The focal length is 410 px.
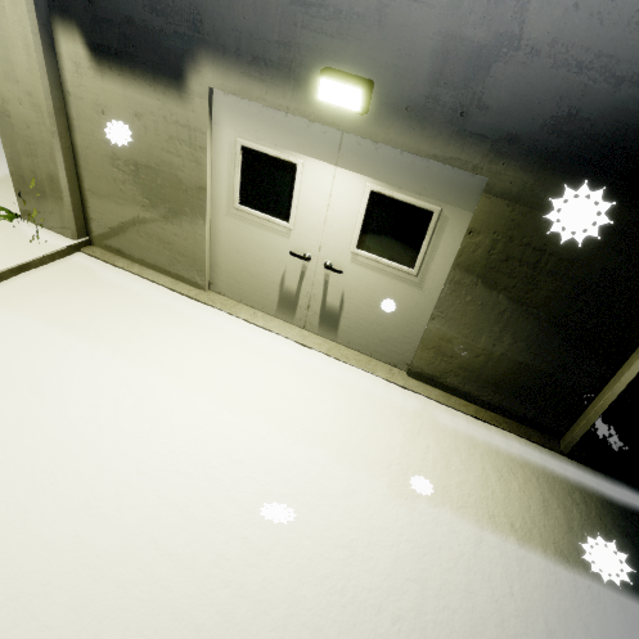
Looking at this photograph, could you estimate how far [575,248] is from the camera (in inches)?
148

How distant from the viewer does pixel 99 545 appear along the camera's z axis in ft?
9.87

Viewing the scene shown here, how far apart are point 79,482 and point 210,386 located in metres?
1.48

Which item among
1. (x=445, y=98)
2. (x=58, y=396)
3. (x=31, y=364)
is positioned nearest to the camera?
(x=445, y=98)

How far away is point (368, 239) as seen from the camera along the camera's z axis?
467cm

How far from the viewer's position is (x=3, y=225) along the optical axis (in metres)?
6.15

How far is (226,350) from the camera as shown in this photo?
5.03 meters

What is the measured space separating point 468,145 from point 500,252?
1.05m

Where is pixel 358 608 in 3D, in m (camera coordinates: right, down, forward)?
(0.29, 2.16, 2.90)

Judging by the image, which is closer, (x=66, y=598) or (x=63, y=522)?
(x=66, y=598)

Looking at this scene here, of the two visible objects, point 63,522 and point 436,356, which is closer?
point 63,522

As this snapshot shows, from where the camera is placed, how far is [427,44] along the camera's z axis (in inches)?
140

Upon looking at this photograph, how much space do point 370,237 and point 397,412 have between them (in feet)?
6.62

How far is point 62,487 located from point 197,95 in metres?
3.99

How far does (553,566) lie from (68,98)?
726 cm

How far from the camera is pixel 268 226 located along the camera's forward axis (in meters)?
5.11

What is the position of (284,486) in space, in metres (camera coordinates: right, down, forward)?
(-0.30, 1.52, 3.64)

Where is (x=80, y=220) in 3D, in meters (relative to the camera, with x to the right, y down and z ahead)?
(-3.33, -1.36, 6.14)

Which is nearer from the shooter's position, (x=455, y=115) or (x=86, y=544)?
(x=86, y=544)

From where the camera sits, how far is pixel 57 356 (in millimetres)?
4477

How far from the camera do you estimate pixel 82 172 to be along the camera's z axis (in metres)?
5.80

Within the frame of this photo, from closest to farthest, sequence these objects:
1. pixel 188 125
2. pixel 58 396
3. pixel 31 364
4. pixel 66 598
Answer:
pixel 66 598
pixel 58 396
pixel 31 364
pixel 188 125

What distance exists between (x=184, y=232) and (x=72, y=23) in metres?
2.33
